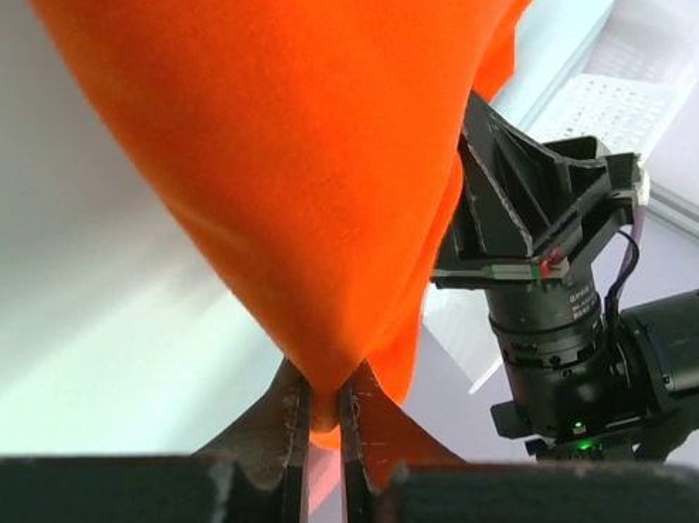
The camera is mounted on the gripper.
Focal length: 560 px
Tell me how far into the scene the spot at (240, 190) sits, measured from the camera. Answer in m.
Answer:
0.108 m
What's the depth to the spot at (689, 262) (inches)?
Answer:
29.1 in
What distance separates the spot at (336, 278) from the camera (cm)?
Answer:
12.4 cm
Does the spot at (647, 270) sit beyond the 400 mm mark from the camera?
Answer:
yes
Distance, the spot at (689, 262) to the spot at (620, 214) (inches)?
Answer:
21.1 in
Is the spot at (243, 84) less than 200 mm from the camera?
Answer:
yes
